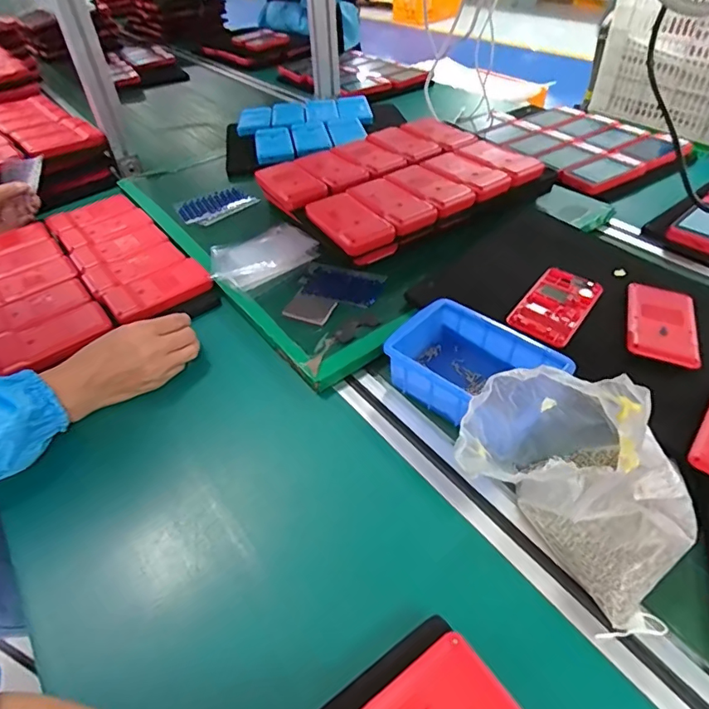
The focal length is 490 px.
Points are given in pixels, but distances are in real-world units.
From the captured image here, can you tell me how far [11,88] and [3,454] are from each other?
3.212 feet

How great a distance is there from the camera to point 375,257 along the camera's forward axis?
0.59 m

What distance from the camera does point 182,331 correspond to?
1.644 ft

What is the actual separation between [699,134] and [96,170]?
1667 millimetres

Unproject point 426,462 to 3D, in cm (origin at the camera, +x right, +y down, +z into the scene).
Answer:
(6.5, 9.7, 44.7)

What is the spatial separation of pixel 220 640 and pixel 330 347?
57.0cm

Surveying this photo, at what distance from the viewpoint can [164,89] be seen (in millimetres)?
1301

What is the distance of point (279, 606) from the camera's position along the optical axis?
31.43 inches

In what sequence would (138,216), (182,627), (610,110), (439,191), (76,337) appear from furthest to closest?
(610,110) > (182,627) > (138,216) > (439,191) > (76,337)

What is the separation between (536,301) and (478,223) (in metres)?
0.18

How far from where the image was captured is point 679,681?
1.025 feet

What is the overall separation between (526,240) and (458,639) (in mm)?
516

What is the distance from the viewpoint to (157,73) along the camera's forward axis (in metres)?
1.34

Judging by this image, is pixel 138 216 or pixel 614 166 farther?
pixel 614 166

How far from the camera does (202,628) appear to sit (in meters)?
0.77

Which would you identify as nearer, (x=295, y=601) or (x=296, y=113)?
(x=295, y=601)

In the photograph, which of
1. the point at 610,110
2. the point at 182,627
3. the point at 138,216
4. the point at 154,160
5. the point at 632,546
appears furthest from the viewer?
the point at 610,110

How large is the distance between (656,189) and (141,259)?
2.544ft

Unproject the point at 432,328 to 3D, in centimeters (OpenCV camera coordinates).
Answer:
(8.0, -2.7, 50.9)

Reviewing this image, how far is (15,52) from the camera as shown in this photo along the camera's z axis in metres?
1.32

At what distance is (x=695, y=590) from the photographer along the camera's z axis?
0.35 m

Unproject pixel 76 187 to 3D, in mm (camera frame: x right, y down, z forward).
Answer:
(-468, -281, 806)

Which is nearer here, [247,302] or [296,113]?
[247,302]
